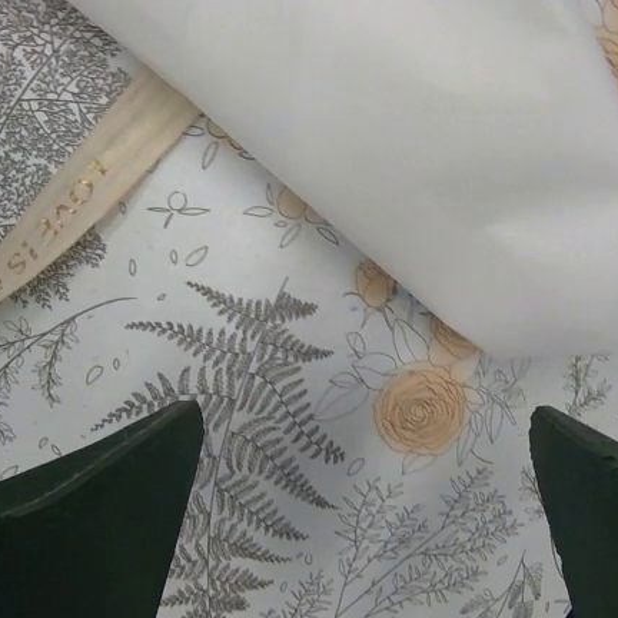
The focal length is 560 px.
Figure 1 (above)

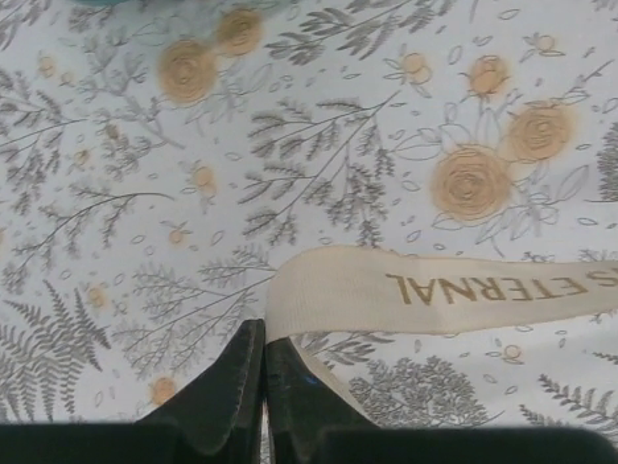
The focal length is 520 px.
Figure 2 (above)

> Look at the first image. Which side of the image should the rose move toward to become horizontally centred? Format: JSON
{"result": "left"}
